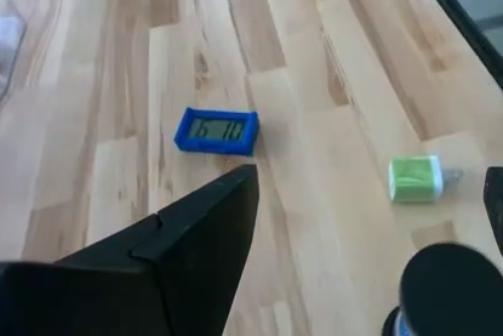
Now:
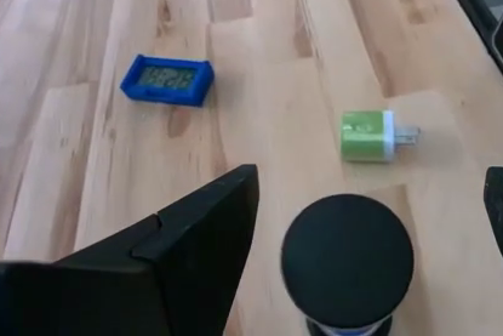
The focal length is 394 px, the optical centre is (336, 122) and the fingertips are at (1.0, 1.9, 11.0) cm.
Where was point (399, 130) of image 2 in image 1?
[445, 173]
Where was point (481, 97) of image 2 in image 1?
out of view
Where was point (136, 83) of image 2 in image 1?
[188, 135]
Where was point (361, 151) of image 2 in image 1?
[413, 193]
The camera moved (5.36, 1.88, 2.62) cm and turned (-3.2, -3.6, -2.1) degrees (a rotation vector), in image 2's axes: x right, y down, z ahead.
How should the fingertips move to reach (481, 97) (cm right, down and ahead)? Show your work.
In image 1: out of view, so can't triangulate
Depth ≈ 29.2 cm
Right of the camera ≈ 10.9 cm
Down from the camera ≈ -1.8 cm
Offset = (right, down, depth) − fingertips = (10.9, -1.8, 29.2) − (1.0, 1.9, 11.0) = (9.9, -3.7, 18.2) cm
Would closing now pinch that exact spot? no
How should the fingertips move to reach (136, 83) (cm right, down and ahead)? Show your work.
In image 1: (188, 135)
Lens distortion: small
With the camera's turn undone = (188, 135) rotated by (3.2, 3.6, 2.1) degrees = (216, 108)
Parallax in x = 216 − 136 = 80 px
Pixels from centre = 216 − 336 = -120 px
Depth = (focal length × move right − pixels from centre × move ahead) ÷ parallax = (394 × 5.36 − (-120) × 2.62) ÷ 80 = (2111.84 − (-314.4)) ÷ 80 = 2426.24 ÷ 80 = 30.3 cm
Right of the camera = (x − centre x) × depth ÷ focal length = (136 − 336) × 30.3 ÷ 394 = -15.4 cm
Down from the camera = (y − centre y) × depth ÷ focal length = (83 − 122) × 30.3 ÷ 394 = -3.0 cm
Offset = (right, down, depth) − fingertips = (-15.4, -3.0, 30.3) − (1.0, 1.9, 11.0) = (-16.4, -4.9, 19.3) cm
Would closing now pinch that exact spot? no
